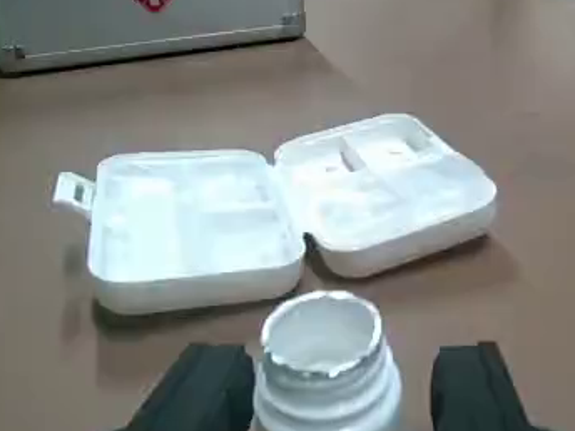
Which is at a greater distance from the camera, the small white medicine bottle or the spot at pixel <515, 20>? Answer in a sentence. Don't guess: give "n/a" if it isn't shown.
It's the spot at pixel <515, 20>.
What's the depth to the spot at pixel <432, 226>? Measure in cm. Tell me briefly.
About 23.9 cm from the camera.
the depth at the white medicine box at <279, 207>? Measure in cm. Tell me briefly. Don't guess: give "n/a" if it isn't shown.
Roughly 27.5 cm from the viewpoint.
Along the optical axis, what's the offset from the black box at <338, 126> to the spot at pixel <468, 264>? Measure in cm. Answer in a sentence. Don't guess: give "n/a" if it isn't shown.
n/a
